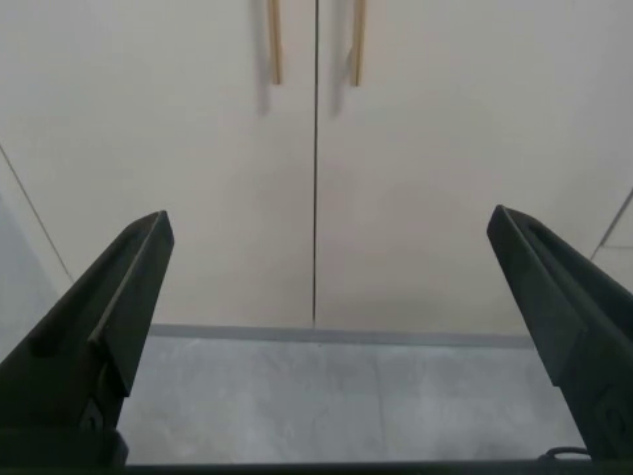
Q: how far is it the cabinet doors at pixel (434, 157) to the spot at pixel (491, 193)
(in millimeters)
A: 93 mm
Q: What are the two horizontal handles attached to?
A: The two handles are vertical, not horizontal, and they are attached to the cabinet doors.
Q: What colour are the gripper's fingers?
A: Black or very dark
Q: Is the spot at pixel (603, 172) at less than 1000 mm from the camera?
A: yes
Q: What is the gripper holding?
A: The gripper isn't holding anything.
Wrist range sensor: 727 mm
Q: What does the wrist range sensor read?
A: 727 mm
Q: Identify whichever of the floor at pixel (274, 395) and the cabinet doors at pixel (434, 157) lies farther from the camera.
A: the floor
